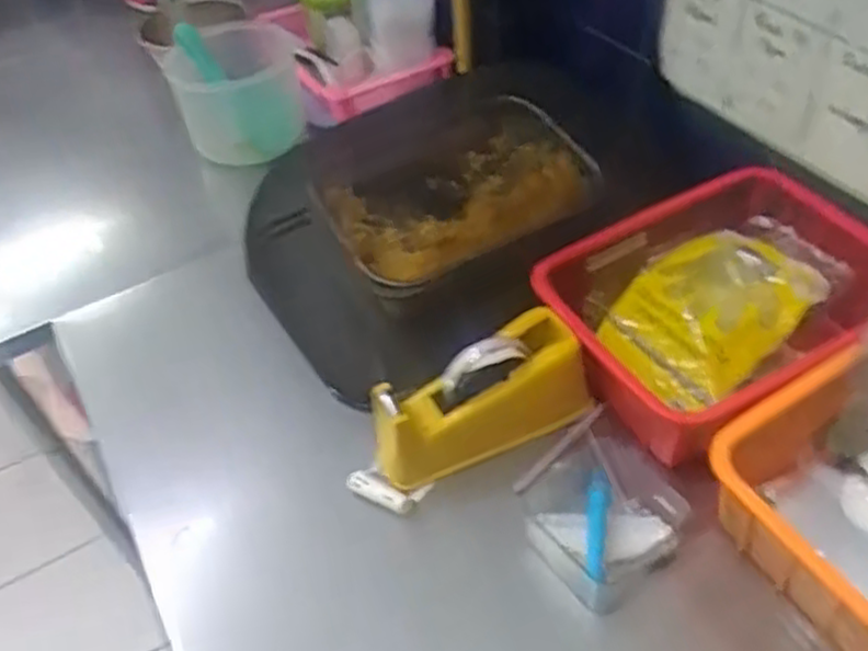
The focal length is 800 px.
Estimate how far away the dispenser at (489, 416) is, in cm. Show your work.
Edge pixels: (375, 452), (580, 351)
True span ≈ 20.4 cm
Span in the image = √((580 - 375)² + (452 - 351)²) = 229 px
Distance = focal length · true span / span in the image = 800 · 20.4 / 229 = 71.3 cm
